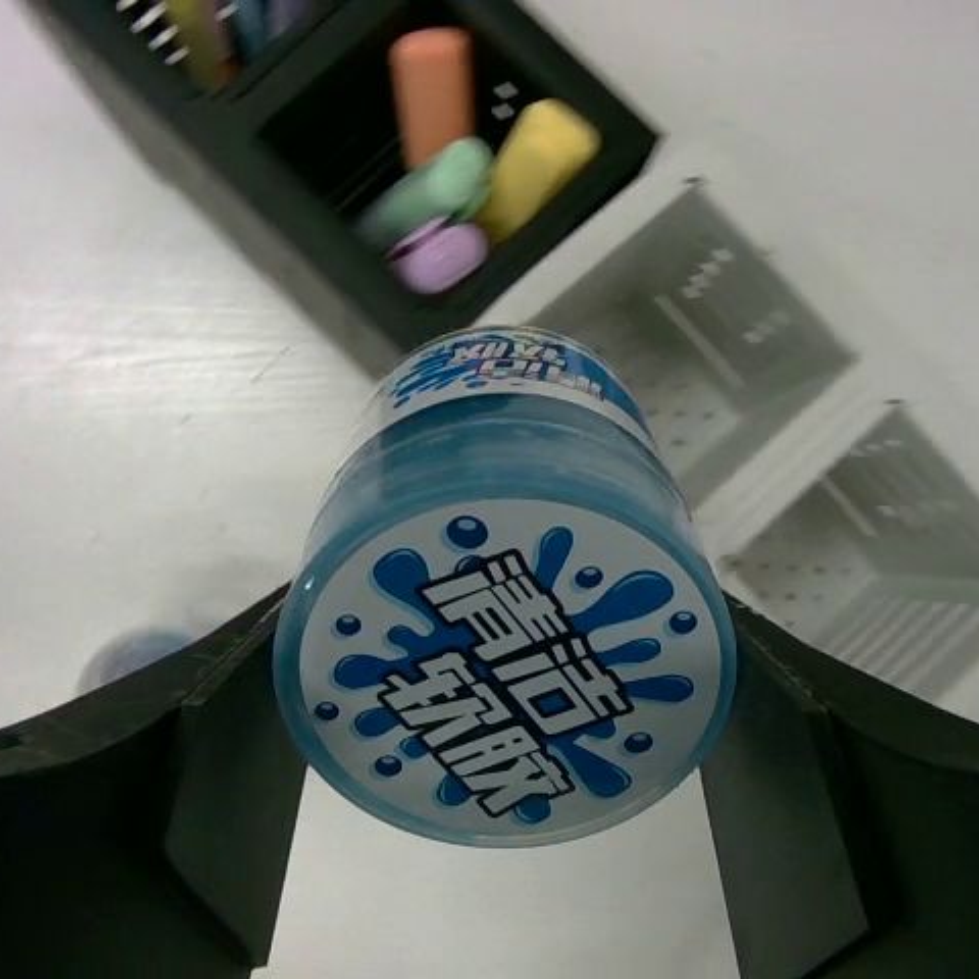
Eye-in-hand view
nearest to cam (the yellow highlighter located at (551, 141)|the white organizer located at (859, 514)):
yellow highlighter
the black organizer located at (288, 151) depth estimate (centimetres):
25.8
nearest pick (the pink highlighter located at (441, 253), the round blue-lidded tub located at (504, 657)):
round blue-lidded tub
